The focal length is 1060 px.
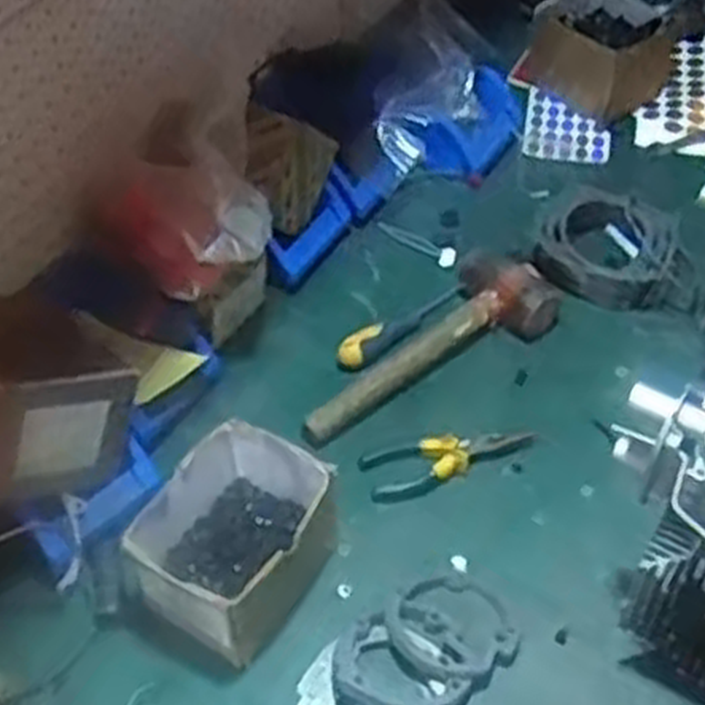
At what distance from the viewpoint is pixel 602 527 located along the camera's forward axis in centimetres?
89.3

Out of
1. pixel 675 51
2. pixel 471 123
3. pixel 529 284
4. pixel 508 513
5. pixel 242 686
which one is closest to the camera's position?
pixel 242 686

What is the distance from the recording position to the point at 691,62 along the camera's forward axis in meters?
1.328

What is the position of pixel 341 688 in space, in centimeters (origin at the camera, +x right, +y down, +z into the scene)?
(-0.8, 25.1, 78.1)

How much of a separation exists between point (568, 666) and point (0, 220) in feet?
1.976

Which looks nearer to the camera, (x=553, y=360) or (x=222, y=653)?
(x=222, y=653)

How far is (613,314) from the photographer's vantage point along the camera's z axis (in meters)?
1.061

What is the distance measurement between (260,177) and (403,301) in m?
0.192

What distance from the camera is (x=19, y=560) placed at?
0.864 meters

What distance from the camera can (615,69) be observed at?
1225 millimetres

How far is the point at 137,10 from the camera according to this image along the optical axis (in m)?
0.994

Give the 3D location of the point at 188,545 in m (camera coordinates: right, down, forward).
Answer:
(-0.134, 0.157, 0.855)

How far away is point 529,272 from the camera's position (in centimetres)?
102.4

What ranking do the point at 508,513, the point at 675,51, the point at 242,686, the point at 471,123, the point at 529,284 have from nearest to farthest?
the point at 242,686 < the point at 508,513 < the point at 529,284 < the point at 471,123 < the point at 675,51

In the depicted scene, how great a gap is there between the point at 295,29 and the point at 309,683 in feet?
2.474

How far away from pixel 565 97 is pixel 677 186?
9.31 inches

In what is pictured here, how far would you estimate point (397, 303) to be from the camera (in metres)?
1.073

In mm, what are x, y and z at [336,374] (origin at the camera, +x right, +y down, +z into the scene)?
(-15, 22, 1011)

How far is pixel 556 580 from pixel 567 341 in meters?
0.265

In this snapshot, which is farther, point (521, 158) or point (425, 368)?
point (521, 158)

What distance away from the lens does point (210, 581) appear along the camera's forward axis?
828 millimetres

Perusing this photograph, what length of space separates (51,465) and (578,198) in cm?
59.7

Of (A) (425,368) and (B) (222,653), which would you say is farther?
(A) (425,368)
